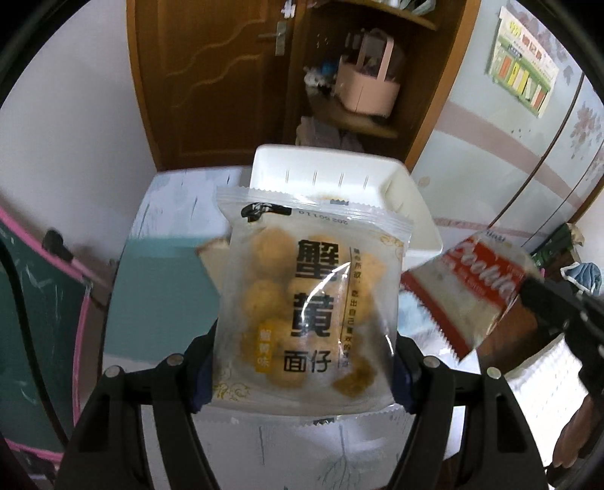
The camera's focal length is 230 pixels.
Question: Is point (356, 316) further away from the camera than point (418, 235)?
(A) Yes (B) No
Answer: (B) No

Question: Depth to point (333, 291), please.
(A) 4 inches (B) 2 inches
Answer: (A) 4 inches

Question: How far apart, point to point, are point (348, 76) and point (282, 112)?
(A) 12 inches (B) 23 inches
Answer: (B) 23 inches

